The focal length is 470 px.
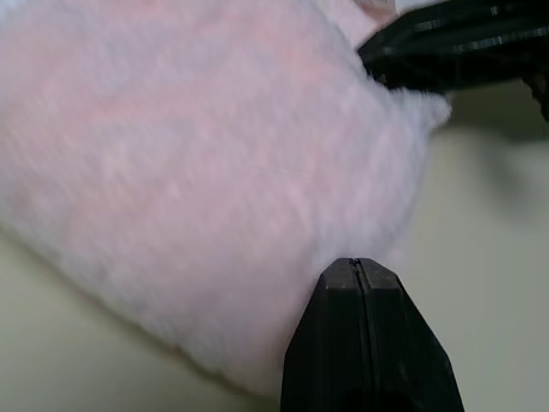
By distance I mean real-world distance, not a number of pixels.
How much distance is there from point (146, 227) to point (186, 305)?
2.8 centimetres

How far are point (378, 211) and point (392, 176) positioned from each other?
0.02m

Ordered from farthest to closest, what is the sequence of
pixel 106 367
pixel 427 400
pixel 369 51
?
pixel 369 51
pixel 106 367
pixel 427 400

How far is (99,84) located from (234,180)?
2.21 inches

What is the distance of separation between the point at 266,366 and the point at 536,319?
0.09 meters

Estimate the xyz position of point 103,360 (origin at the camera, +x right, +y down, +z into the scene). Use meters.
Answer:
(-0.046, 0.042, 0.130)

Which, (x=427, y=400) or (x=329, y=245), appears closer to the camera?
(x=427, y=400)

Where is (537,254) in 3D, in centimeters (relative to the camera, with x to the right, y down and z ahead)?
(9.4, 1.7, 16.1)

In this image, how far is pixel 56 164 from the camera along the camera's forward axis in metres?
0.16

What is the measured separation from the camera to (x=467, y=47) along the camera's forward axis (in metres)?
0.15

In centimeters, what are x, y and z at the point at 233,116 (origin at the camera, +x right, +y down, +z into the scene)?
(-1.5, -3.2, 17.4)

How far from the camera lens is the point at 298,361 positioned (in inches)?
4.39

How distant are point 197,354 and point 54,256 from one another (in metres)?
0.06

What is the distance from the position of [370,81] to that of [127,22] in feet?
0.30

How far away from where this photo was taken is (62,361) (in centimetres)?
12.8

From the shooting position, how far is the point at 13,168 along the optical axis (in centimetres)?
15.9

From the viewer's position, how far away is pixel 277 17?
0.19m

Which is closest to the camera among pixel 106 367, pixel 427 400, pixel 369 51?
pixel 427 400

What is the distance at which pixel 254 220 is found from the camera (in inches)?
6.22

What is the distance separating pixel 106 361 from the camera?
130mm

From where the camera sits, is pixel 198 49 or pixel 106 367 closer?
pixel 106 367

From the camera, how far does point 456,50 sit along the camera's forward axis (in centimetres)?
15.5
